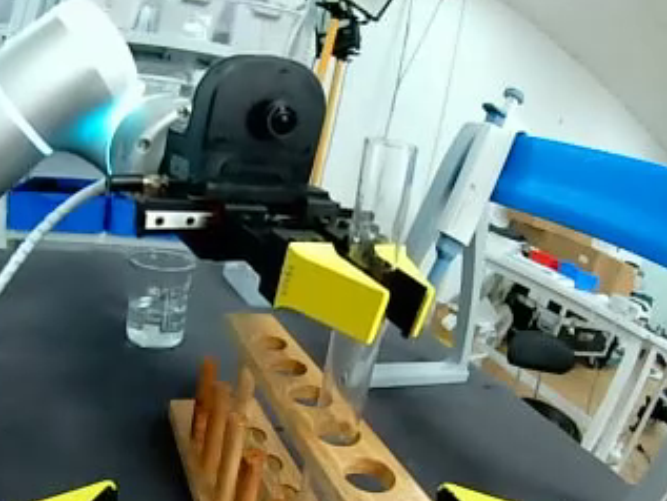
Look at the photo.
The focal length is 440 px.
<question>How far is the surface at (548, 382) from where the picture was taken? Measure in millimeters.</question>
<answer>2789 mm.</answer>
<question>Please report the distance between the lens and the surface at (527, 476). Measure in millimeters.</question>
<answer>316 mm.</answer>
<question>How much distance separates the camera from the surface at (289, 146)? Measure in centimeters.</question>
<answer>23.5 cm.</answer>
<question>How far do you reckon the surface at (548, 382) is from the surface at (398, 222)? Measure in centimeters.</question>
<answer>315.5 cm.</answer>
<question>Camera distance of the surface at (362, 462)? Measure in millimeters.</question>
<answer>171 mm.</answer>
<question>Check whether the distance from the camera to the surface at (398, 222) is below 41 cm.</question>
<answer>Yes.</answer>
